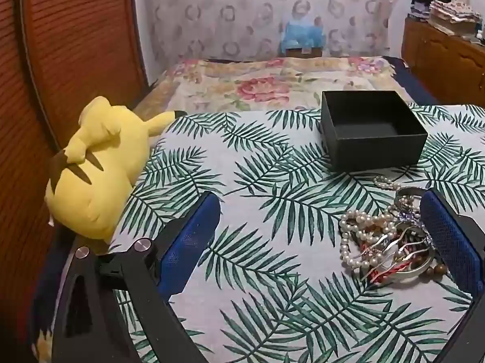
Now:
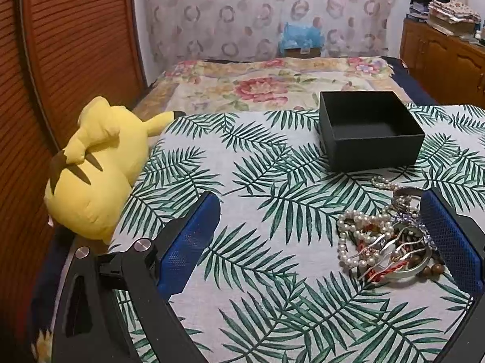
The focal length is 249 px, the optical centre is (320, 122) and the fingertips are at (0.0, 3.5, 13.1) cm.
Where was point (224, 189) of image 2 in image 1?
[225, 189]
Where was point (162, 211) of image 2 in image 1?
[163, 211]
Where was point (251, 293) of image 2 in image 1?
[253, 294]
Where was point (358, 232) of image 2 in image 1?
[361, 232]
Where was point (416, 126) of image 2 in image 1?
[418, 126]
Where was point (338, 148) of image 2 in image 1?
[340, 148]
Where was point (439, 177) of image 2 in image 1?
[441, 177]
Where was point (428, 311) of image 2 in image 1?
[431, 312]
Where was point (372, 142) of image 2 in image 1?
[375, 142]
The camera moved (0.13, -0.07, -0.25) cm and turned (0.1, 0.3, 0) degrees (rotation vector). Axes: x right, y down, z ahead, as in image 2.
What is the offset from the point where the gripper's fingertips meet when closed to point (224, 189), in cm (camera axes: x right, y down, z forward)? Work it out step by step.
Same point in image 1: (225, 189)
Lens distortion: small
Corrected for the turn = (225, 189) rotated by (-0.1, -0.3, 0) degrees = (223, 190)
Disparity in x = 223 − 224 = -1 px, too small to triangulate
Depth by eye ≈ 29.1 cm
Right of the camera ≈ -12.2 cm
Down from the camera ≈ 8.6 cm
From the fingertips = (right, down, depth) − fingertips = (-12.2, 8.6, 29.1) − (0.0, 3.5, 13.1) = (-12.2, 5.1, 16.0) cm
Between the fingers? no
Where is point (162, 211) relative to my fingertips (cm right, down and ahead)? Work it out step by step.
Same point in image 1: (163, 211)
Lens distortion: too large to triangulate
Depth by eye ≈ 24.8 cm
Right of the camera ≈ -19.5 cm
Down from the camera ≈ 11.0 cm
From the fingertips = (right, down, depth) − fingertips = (-19.5, 11.0, 24.8) − (0.0, 3.5, 13.1) = (-19.5, 7.5, 11.7) cm
Between the fingers? no
